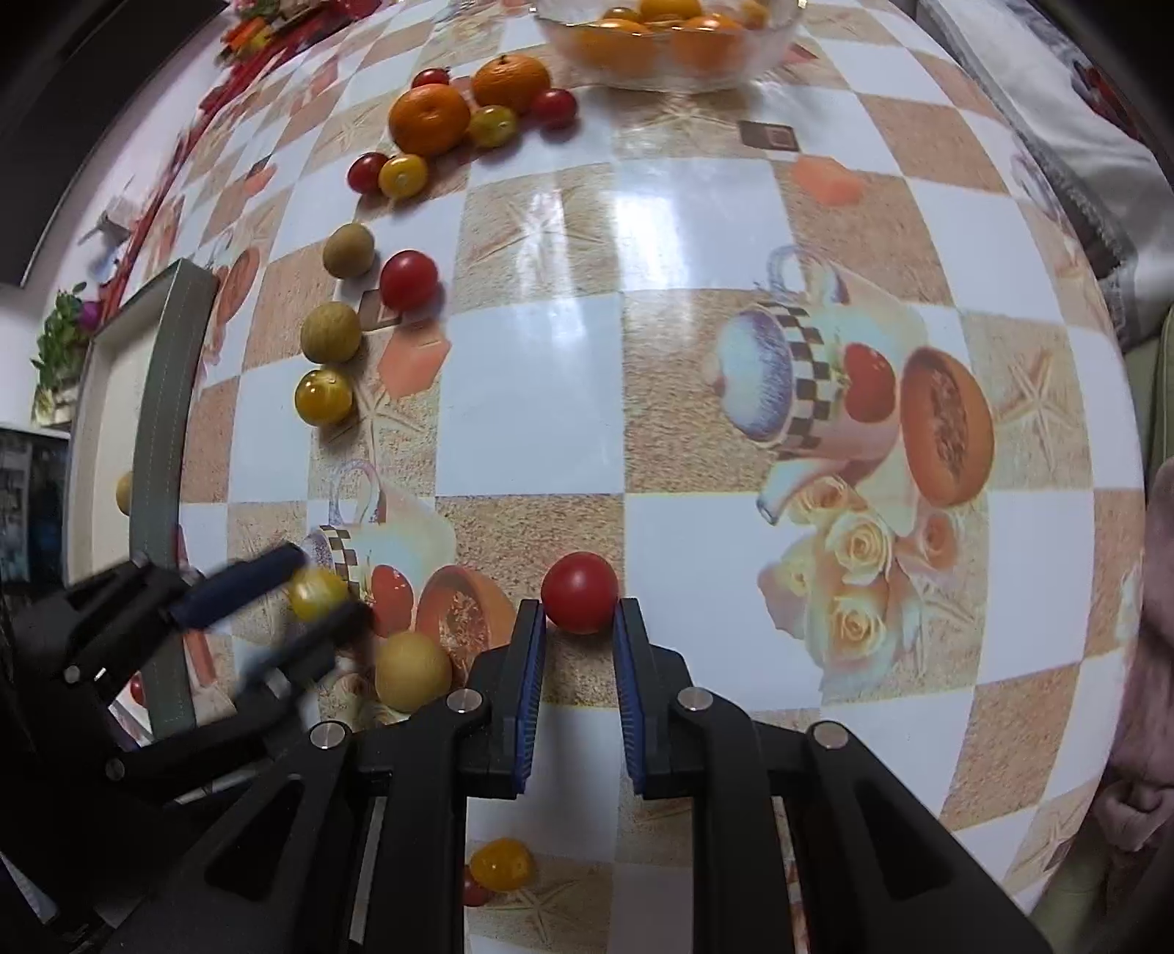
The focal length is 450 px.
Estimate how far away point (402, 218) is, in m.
0.163
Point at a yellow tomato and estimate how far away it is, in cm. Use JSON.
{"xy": [405, 173], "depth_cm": 14.7}
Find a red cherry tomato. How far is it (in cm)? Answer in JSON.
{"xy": [580, 588], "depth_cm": 11.3}
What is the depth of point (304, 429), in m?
0.164
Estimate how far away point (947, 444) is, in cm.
11.0
